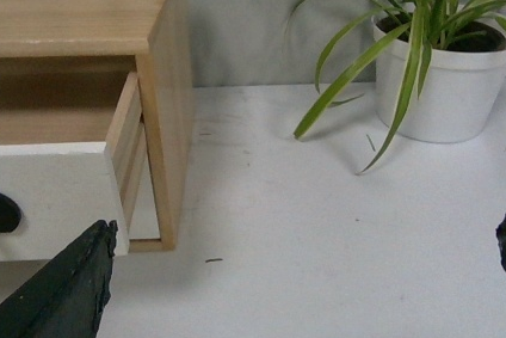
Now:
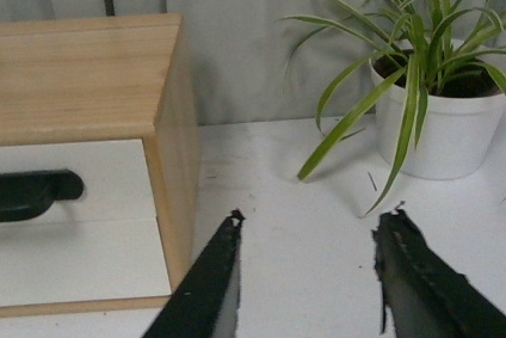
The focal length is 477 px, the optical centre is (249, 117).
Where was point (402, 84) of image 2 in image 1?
[405, 38]
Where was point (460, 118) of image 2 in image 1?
[463, 75]
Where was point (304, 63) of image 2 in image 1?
[305, 24]
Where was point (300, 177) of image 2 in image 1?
[296, 135]
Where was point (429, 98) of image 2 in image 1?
[432, 53]
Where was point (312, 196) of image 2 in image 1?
[308, 154]
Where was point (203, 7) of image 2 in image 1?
out of view
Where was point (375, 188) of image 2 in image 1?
[373, 148]
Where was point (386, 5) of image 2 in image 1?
out of view
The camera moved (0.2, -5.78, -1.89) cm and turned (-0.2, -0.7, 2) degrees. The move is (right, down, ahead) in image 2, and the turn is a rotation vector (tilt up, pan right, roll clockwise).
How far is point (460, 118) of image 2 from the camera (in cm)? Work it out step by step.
Same point in image 1: (463, 75)
Lens distortion: small
With the camera's turn undone = (463, 75) rotated by (0.2, 0.7, -2) degrees = (468, 65)
Parallax in y = 65 − 118 = -53 px
Pixels from centre = 65 − 117 = -52 px
Depth = (focal length × move down − pixels from centre × move ahead) / parallax = (477 × (-5.78) − (-52) × (-1.89)) / (-53) = (-2757.06 − 98.28) / (-53) = -2855.34 / (-53) = 53.9 cm
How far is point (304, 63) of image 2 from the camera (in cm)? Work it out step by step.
Same point in image 1: (305, 24)
Lens distortion: small
With the camera's turn undone = (305, 24) rotated by (0.2, 0.7, -2) degrees = (308, 20)
Parallax in y = 20 − 63 = -43 px
Pixels from centre = 20 − 117 = -97 px
Depth = (focal length × move down − pixels from centre × move ahead) / parallax = (477 × (-5.78) − (-97) × (-1.89)) / (-43) = (-2757.06 − 183.33) / (-43) = -2940.39 / (-43) = 68.4 cm
